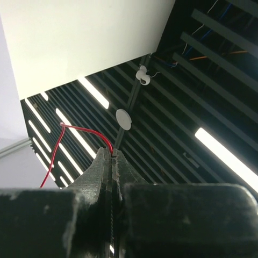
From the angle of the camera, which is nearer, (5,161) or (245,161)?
(5,161)

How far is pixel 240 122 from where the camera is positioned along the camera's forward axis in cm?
140.3

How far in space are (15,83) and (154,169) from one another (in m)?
1.755

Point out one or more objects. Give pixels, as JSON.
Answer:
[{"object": "red cable", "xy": [94, 131]}]

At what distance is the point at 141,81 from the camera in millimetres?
1592

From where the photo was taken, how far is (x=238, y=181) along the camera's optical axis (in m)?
1.582

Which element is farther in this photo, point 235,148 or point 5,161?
point 235,148

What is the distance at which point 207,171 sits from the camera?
1.785 metres

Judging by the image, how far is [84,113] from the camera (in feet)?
9.208

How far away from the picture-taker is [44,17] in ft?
2.493

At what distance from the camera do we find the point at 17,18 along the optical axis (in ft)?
2.262

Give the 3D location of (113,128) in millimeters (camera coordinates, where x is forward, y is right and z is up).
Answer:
(2432, -180, 3)

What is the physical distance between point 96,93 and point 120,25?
1.365 metres

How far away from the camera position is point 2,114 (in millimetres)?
834

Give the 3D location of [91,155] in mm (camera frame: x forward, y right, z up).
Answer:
(3325, -588, -423)

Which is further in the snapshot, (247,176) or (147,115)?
(147,115)

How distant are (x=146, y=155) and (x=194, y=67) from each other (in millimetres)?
1182

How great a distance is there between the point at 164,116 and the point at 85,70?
0.980 m
